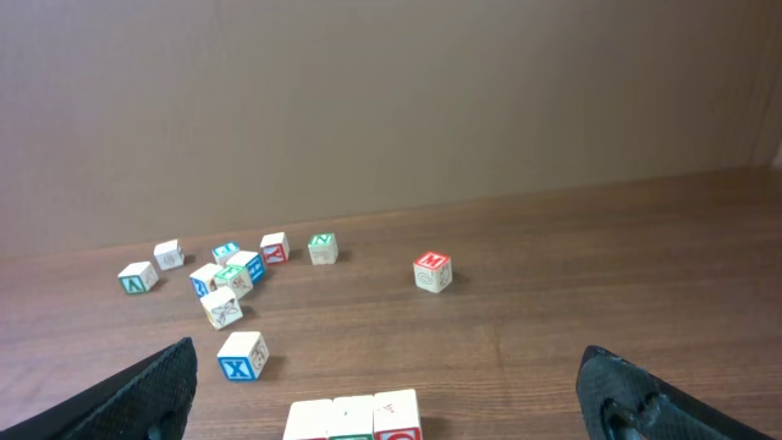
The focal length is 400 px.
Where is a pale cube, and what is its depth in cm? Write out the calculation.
Pixel: (242, 356)
Opposite edges: (218, 356), (268, 356)
Apparent size = 268 - 218 = 50 px
Actual size: about 4.4 cm
Depth = focal length * actual size / apparent size = 400 * 4.4 / 50 = 35.2 cm
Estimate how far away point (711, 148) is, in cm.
58.5
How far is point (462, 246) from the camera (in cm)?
50.5
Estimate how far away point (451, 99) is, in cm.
56.4
